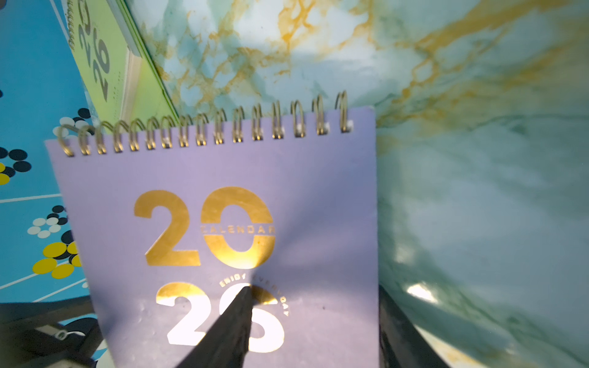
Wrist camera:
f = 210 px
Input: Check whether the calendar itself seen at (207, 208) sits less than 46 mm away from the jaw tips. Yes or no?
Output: No
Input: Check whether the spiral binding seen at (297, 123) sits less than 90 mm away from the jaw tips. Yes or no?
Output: Yes
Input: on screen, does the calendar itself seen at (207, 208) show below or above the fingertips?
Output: Above
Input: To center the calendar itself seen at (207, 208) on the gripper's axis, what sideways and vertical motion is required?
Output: Left 44 mm / up 37 mm
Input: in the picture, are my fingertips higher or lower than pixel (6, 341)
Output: Higher
